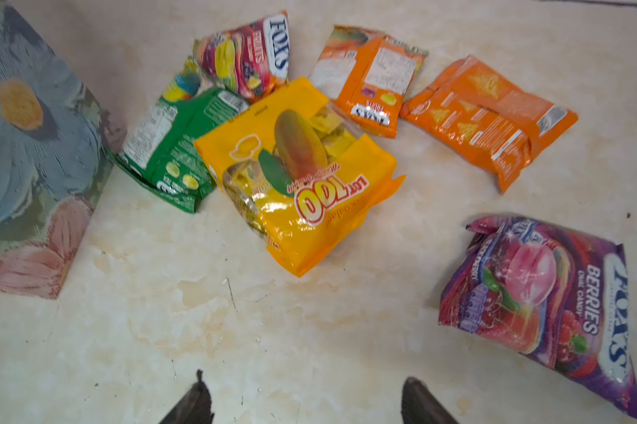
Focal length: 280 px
Viewing this photo on a small screen that starts at the top and scrolls down, which of the orange crisp packet seen at [367, 68] or the teal packet seen at [159, 158] comes into view first?
The orange crisp packet
If you numbered the teal packet seen at [159, 158] and the orange crisp packet seen at [367, 68] from right to left, which would get number 1: the teal packet seen at [159, 158] or the orange crisp packet seen at [367, 68]?
The orange crisp packet
Which way do you tap the orange crisp packet seen at [367, 68], right or left in this view, to open the gap between it and the teal packet seen at [159, 158]?
Right
